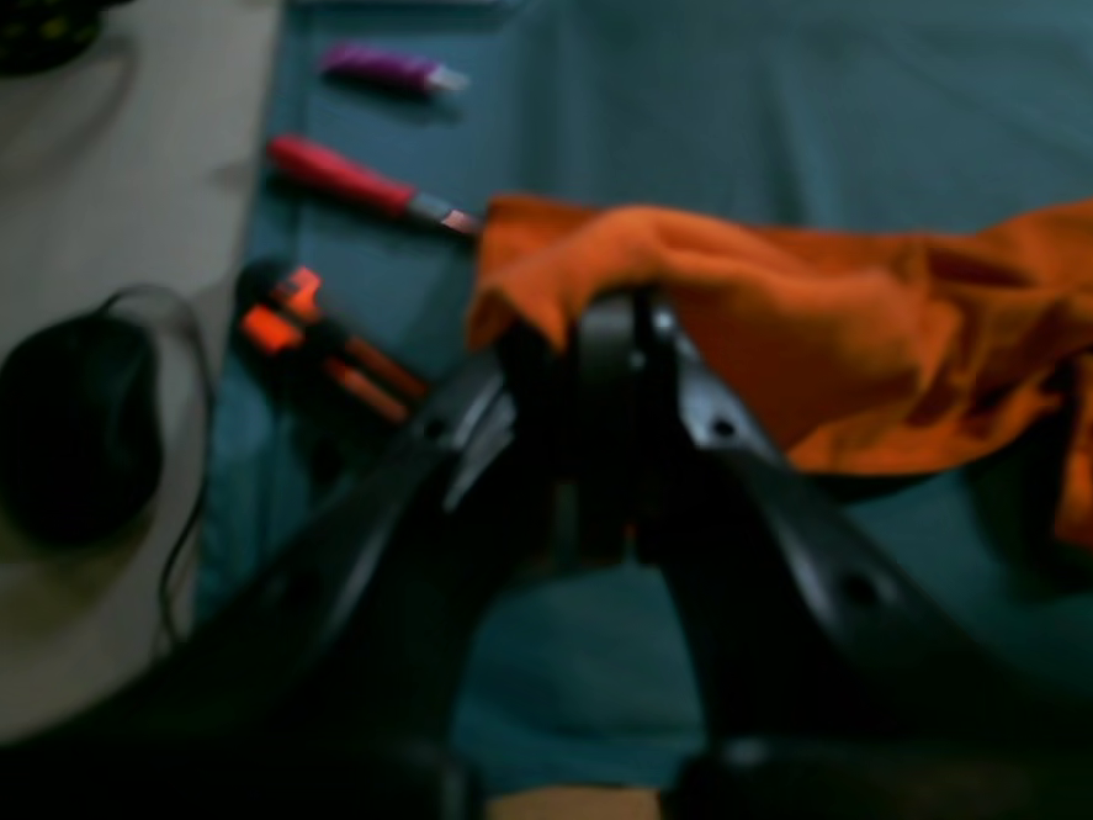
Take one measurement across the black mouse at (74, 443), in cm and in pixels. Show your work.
Actual size ≈ 9.9 cm
Edges: (68, 321), (80, 544)
Size in the image = sqrt((80 - 68)^2 + (544 - 321)^2) = 223 px
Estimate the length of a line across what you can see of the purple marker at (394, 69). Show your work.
Actual size ≈ 8.4 cm
Edges: (324, 55), (467, 84)
Size in the image = sqrt((467 - 324)^2 + (84 - 55)^2) = 146 px
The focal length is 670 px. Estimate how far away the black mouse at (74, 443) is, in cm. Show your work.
Distance from the camera = focal length * actual size / size in the image = 670 * 9.9 / 223 = 29.7 cm
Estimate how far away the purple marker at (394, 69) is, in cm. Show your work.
Distance from the camera = focal length * actual size / size in the image = 670 * 8.4 / 146 = 38.5 cm
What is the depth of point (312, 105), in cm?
38.7
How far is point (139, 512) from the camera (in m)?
0.302
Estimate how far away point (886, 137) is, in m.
0.399
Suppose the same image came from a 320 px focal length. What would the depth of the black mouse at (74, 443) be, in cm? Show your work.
Distance from the camera = focal length * actual size / size in the image = 320 * 9.9 / 223 = 14.2 cm
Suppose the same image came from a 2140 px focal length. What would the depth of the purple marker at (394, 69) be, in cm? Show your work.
Distance from the camera = focal length * actual size / size in the image = 2140 * 8.4 / 146 = 123.1 cm
